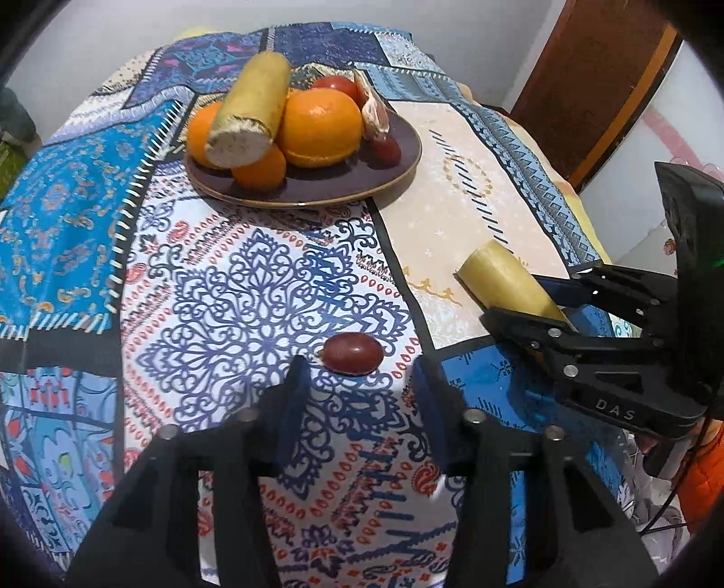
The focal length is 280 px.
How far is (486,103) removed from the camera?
5.321ft

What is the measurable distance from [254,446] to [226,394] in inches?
2.47

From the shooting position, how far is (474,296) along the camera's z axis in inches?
6.45

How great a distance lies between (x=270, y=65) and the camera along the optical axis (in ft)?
0.418

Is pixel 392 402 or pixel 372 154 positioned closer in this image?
pixel 392 402

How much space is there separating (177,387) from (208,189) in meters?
0.118

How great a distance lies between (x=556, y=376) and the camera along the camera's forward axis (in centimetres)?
9.4

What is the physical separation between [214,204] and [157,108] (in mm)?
199

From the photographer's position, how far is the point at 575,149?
4.140 ft

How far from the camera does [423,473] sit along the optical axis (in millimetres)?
105

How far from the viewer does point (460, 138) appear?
26.1 cm

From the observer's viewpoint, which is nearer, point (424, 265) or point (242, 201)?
point (242, 201)

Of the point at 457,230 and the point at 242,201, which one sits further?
the point at 457,230

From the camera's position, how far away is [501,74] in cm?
134.7

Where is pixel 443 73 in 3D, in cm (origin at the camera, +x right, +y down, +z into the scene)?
(14.6, -39.5, 37.5)

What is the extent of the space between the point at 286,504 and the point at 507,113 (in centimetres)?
248.2

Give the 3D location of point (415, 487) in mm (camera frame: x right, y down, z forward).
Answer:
(23, 88, 100)
